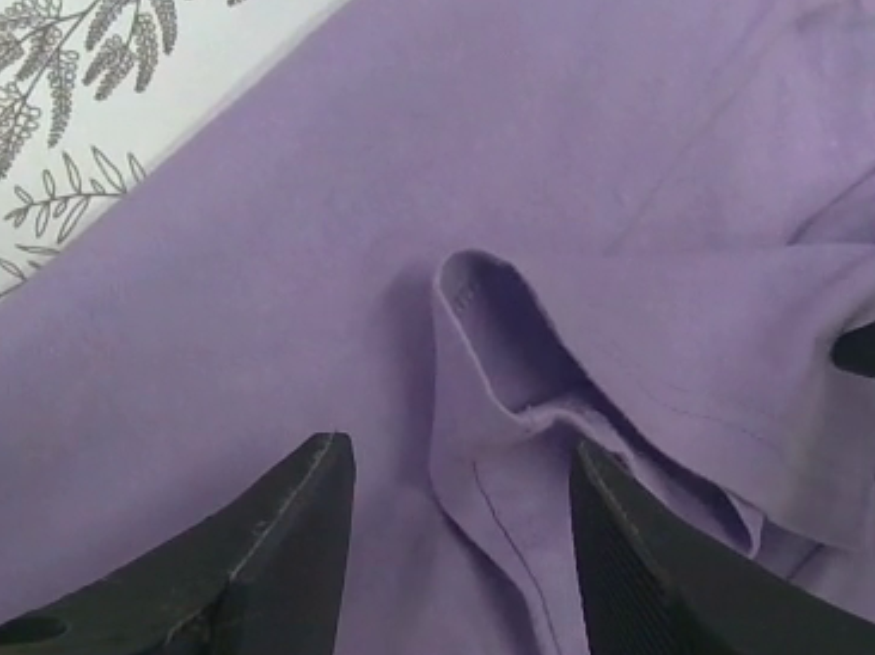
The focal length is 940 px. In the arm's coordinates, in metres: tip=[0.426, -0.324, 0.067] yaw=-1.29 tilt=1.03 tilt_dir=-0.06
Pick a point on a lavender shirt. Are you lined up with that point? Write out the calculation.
Lavender shirt: pixel (584, 180)
Going straight down, the gripper lands at: (351, 446)
Gap right in the picture: about 0.058 m
Gap up in the picture: about 0.061 m
Picture right, in the arm's axes = (cos(yaw), sin(yaw)) = (cos(-1.29), sin(-1.29)) = (0.277, -0.961)
Picture up, in the arm's axes = (-sin(yaw), cos(yaw)) = (0.961, 0.277)
Move = gap right * picture right + gap up * picture up = 0.058 * (0.277, -0.961) + 0.061 * (0.961, 0.277) = (0.075, -0.039) m
Goal = tip + move = (0.426, -0.324) + (0.075, -0.039) = (0.501, -0.363) m
Distance to move = sqrt(0.075^2 + (-0.039)^2) = 0.085 m
Lined up (within 0.02 m)? 0.085 >= 0.02, so no
